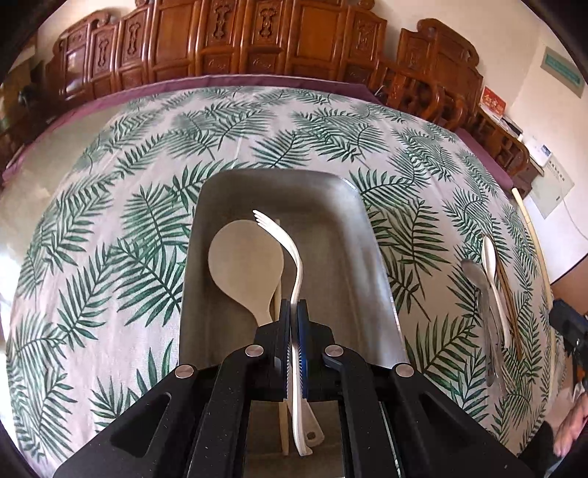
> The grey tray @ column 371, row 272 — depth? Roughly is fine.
6 in
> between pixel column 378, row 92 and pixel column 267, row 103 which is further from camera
pixel column 378, row 92
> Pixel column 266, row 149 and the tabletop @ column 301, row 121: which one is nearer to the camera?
pixel column 266, row 149
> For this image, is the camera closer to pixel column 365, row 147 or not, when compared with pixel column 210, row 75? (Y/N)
Y
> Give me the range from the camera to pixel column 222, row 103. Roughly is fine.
14 in
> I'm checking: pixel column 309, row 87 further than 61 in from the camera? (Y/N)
N
